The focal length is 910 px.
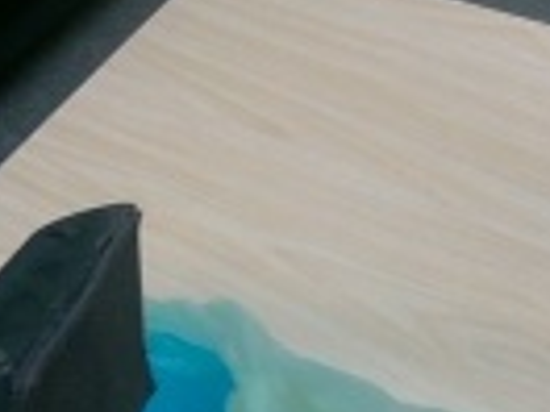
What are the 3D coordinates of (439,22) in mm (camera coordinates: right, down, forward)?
(83, -92, 453)

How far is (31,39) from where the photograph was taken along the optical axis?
145.2 centimetres

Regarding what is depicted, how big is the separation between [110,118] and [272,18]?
0.332ft

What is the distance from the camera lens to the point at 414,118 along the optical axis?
41.7 centimetres

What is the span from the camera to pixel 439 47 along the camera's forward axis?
0.442m

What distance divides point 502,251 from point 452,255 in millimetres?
20

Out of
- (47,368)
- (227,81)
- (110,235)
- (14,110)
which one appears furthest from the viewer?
(14,110)

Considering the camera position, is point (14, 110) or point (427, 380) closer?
point (427, 380)

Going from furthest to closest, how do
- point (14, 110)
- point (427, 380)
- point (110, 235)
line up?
point (14, 110) → point (427, 380) → point (110, 235)

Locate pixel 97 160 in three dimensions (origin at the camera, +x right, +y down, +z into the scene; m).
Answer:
(-0.087, -0.023, 0.454)

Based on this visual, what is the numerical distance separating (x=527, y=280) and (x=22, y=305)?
0.978ft

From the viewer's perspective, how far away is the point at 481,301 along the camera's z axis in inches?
13.82

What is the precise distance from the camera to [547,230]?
1.188 ft

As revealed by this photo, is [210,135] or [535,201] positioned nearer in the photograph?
[535,201]

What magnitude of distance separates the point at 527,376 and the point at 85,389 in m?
0.273

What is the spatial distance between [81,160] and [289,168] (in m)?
0.110

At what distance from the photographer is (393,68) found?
44.0 centimetres

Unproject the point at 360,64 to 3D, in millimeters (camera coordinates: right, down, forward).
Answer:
(43, -70, 447)

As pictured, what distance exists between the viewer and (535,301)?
0.345 metres

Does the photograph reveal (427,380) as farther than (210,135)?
No

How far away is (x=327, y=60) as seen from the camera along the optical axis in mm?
456

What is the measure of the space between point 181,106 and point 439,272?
0.169m

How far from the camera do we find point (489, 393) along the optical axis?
0.327m
